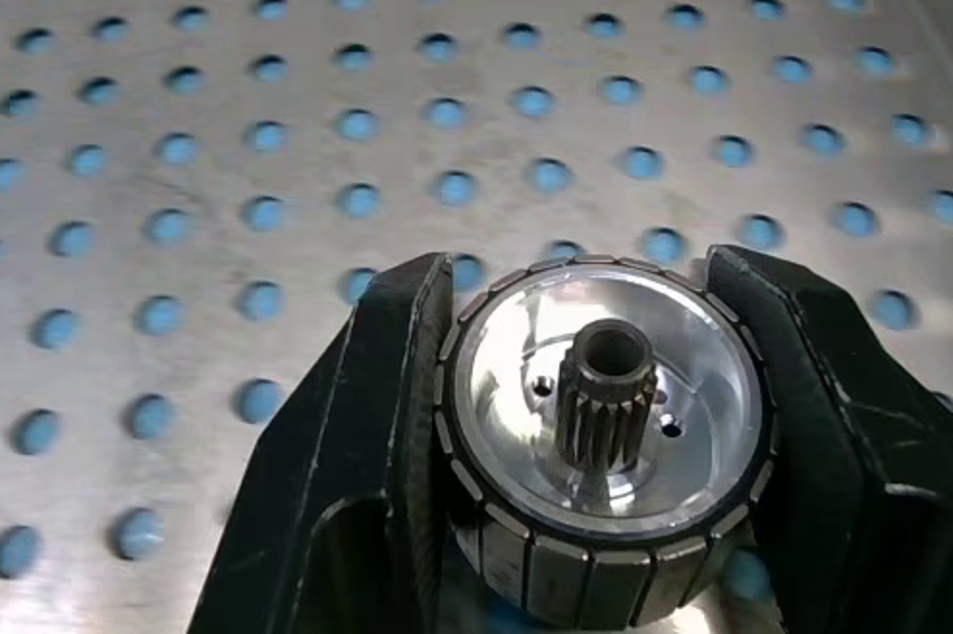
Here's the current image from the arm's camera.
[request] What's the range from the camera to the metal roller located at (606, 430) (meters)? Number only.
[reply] 0.074
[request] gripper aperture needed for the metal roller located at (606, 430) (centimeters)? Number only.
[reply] 3.3
